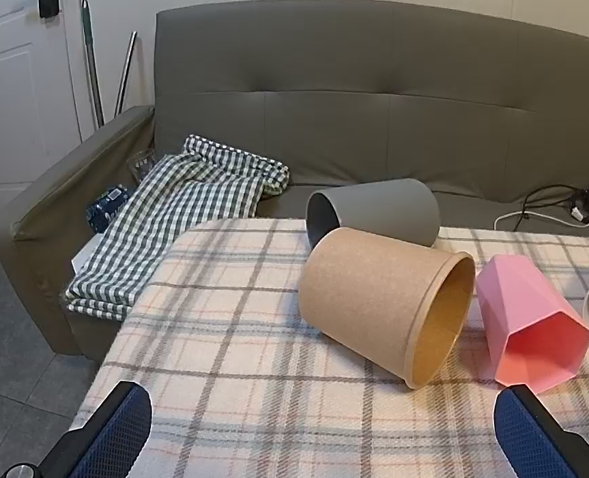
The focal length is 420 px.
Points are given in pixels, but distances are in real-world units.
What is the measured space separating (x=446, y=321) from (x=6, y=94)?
1.55 m

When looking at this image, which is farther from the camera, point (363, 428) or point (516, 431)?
point (363, 428)

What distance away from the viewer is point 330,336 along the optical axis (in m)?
0.26

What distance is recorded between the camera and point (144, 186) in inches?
31.66

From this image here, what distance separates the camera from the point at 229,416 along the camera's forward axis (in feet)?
0.76

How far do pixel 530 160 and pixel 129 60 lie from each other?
1088 mm

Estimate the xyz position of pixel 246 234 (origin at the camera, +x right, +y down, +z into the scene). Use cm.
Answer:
(-4.8, -0.5, 41.3)

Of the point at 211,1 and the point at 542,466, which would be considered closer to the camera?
the point at 542,466

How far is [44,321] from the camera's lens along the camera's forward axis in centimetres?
71.9

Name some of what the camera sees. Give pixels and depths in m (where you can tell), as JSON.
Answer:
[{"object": "brown cup", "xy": [384, 313], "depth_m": 0.220}, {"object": "grey cup", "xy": [377, 209], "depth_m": 0.326}, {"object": "checked cloth", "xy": [179, 217], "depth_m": 0.768}, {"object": "pink faceted cup", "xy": [528, 333]}]

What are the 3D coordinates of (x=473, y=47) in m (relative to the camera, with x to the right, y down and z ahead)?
(0.398, -0.444, 0.822)

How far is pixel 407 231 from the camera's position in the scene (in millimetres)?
337

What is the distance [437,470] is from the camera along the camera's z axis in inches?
7.59

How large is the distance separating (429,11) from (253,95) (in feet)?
1.49

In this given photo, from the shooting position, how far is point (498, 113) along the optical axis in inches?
34.03

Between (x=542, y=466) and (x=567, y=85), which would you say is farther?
(x=567, y=85)

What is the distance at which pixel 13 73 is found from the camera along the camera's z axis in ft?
3.69

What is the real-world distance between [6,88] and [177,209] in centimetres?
100.0
